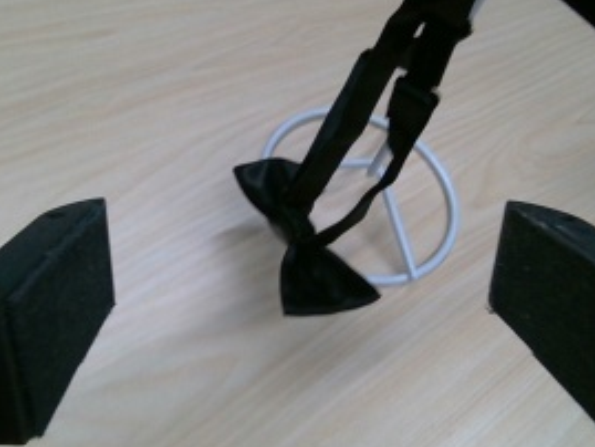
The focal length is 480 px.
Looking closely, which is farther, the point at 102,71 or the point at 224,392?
the point at 102,71

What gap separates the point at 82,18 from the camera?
33.9cm

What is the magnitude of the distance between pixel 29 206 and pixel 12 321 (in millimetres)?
224

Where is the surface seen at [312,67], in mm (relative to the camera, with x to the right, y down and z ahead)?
(11, -121, 373)

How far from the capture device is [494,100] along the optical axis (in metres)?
0.41

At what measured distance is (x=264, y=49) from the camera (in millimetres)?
369

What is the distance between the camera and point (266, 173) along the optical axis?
9.72 inches

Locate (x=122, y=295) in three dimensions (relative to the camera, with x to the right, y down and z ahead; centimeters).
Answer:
(-9.2, 3.8, 24.8)

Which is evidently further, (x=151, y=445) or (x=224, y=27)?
(x=224, y=27)

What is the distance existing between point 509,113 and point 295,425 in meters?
0.31

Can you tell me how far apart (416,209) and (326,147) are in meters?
0.14

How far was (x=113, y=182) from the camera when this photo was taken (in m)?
0.28

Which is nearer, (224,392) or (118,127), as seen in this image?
(224,392)

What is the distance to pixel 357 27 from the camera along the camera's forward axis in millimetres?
412

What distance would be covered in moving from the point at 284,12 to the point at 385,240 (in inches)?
8.57

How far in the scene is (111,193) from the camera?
276 mm

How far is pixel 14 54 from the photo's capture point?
0.31m

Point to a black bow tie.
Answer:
[304, 226]
